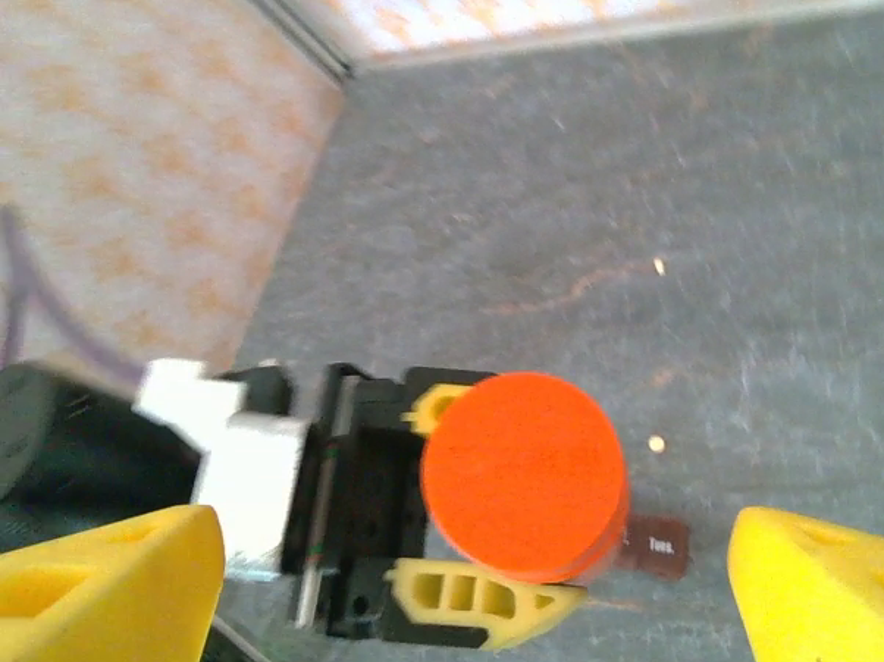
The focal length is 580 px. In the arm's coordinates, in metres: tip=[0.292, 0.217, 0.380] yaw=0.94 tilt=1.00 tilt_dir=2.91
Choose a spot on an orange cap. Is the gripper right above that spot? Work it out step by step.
Orange cap: pixel (523, 468)
Spot straight below the gripper: (582, 548)
Gap right in the image ≈ -0.012 m
Gap up in the image ≈ 0.018 m
Image right, in the arm's axes = (cos(yaw), sin(yaw)) = (cos(0.94), sin(0.94)) = (0.590, 0.808)
Image up, in the arm's axes = (-sin(yaw), cos(yaw)) = (-0.808, 0.590)
Move = gap right · image right + gap up · image up = -0.012 · (0.590, 0.808) + 0.018 · (-0.808, 0.590) = (-0.022, 0.001) m
Goal = tip + move = (0.292, 0.217) + (-0.022, 0.001) = (0.270, 0.218) m
Distance to move = √((-0.022)² + 0.001²) = 0.022 m
Lined up (within 0.02 m)? 0.022 ≥ 0.02, so no
